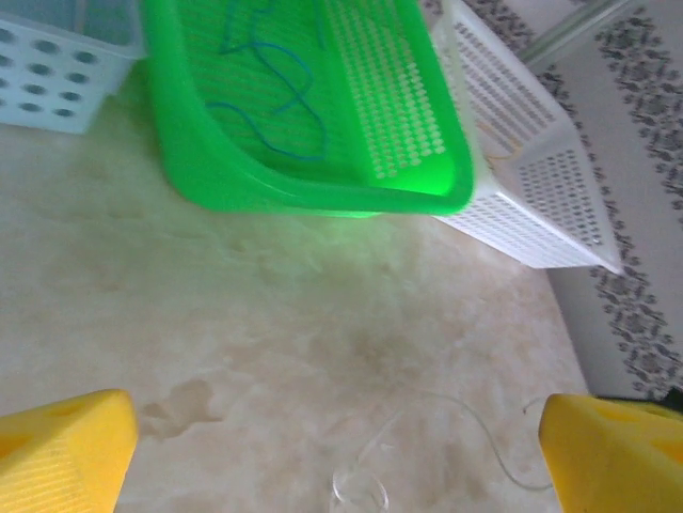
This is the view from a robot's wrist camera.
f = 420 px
From which side should air be blown at the white basket at (69, 52) to move it toward the photo's middle, right or left? Format: JSON
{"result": "left"}

To centre the white basket at (69, 52) in the frame, would a right or left pan of the camera help? Format: JSON
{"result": "left"}

